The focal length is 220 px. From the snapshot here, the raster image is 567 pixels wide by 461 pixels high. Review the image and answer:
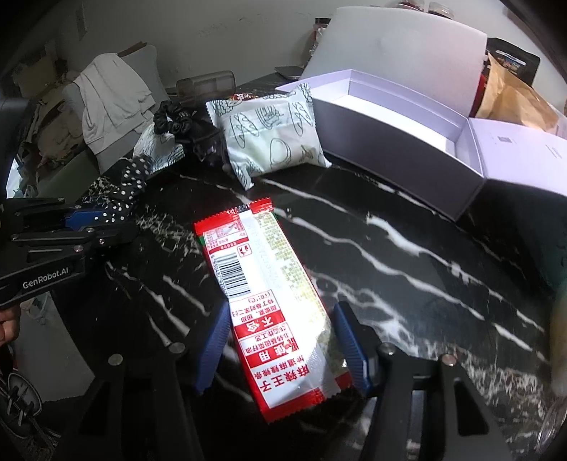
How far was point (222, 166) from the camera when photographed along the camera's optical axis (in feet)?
0.687

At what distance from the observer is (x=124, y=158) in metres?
0.244

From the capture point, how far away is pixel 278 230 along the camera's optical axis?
14.9cm

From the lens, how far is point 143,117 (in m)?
0.679

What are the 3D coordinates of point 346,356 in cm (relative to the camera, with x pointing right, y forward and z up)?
(2.7, 8.1, -5.3)

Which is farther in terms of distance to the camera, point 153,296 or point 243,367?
point 153,296

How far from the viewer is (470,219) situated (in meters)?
0.173

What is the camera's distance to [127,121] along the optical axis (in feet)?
2.067

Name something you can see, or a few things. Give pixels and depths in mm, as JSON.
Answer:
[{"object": "black scrunchie", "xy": [175, 122], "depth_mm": 160}, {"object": "open white box", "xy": [398, 142], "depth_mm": 164}, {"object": "red packet", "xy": [268, 307], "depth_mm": 114}]

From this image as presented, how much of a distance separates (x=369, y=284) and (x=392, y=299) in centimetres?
1.9

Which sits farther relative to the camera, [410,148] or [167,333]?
[410,148]

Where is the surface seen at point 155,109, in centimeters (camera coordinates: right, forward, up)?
(-53.4, 71.6, 52.3)

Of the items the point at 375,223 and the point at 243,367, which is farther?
the point at 375,223

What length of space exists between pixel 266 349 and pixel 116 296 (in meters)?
0.121

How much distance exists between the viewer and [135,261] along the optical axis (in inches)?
5.72

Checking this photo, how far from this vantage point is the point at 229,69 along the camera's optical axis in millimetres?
661

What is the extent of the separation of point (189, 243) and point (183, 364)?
0.107 metres

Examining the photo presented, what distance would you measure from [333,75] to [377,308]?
0.326m
